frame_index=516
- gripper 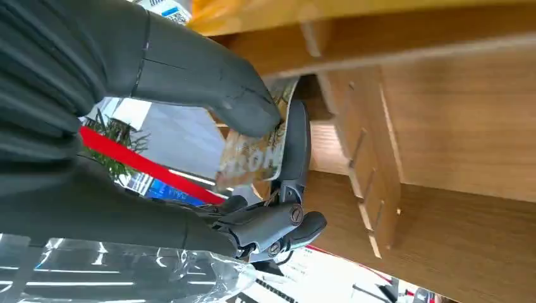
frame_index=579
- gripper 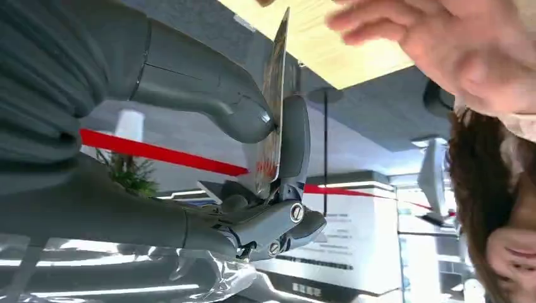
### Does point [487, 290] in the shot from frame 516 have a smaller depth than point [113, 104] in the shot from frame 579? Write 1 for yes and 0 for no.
1

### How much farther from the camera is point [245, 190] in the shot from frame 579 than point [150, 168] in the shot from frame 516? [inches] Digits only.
6.8

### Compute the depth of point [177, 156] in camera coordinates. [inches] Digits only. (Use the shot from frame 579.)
39.9

